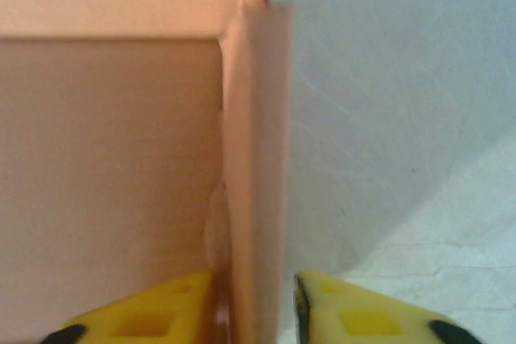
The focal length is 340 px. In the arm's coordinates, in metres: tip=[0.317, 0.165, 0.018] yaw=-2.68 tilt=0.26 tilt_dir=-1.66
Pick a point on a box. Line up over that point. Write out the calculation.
Box: pixel (133, 68)
Going straight down, the gripper lands at: (255, 288)
Error right in the image ≈ -0.027 m
Error up in the image ≈ 0.058 m
Image right, in the arm's axes = (cos(yaw), sin(yaw)) = (cos(-2.68), sin(-2.68)) = (-0.895, -0.445)
Image up, in the arm's axes = (-sin(yaw), cos(yaw)) = (0.445, -0.895)
Move = error right * image right + error up * image up = -0.027 * (-0.895, -0.445) + 0.058 * (0.445, -0.895) = (0.050, -0.040) m
New position = tip + move = (0.317, 0.165) + (0.050, -0.040) = (0.367, 0.125) m
Distance to move = sqrt(0.050^2 + (-0.040)^2) = 0.064 m
Already lined up (within 0.02 m)? 0.064 >= 0.02, so no
